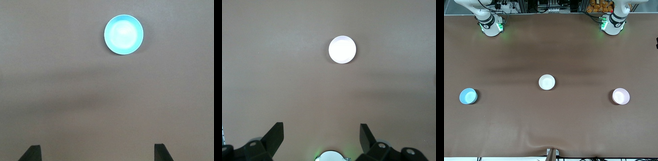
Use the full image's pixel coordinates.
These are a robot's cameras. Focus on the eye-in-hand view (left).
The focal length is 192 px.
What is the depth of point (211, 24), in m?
0.613
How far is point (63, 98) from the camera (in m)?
0.675
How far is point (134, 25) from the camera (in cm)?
60.5
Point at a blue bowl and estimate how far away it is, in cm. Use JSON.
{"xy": [123, 34], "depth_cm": 62.0}
